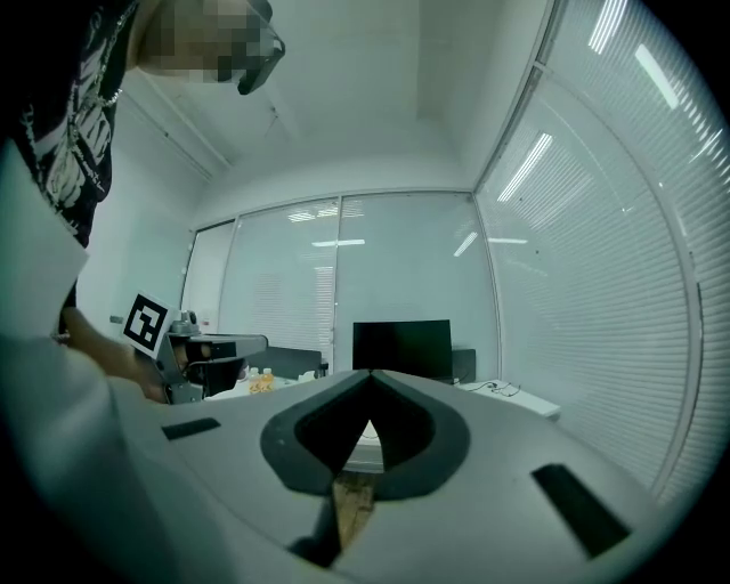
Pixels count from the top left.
### Tell me if pixel x=354, y=298 is nearer to the camera than 1 m.
No.

### How far off is pixel x=521, y=208 from whoever took this picture?
0.80 m.

### Please give distance of pixel x=363, y=164 from pixel x=358, y=290.
1.34 m.

### Do you think pixel x=241, y=256 or pixel x=366, y=276 is closer to the camera?
Pixel x=366, y=276.

### At what distance from the camera does pixel x=215, y=235 appear?
1.75 m.

### Can you tell if pixel x=358, y=290 is more than 2 m away from the camera?
No.

### Give me the depth of pixel x=363, y=164.
1.60 m.

### How much distance lies between pixel x=215, y=235 and pixel x=241, y=256, point to point?
0.75 m.

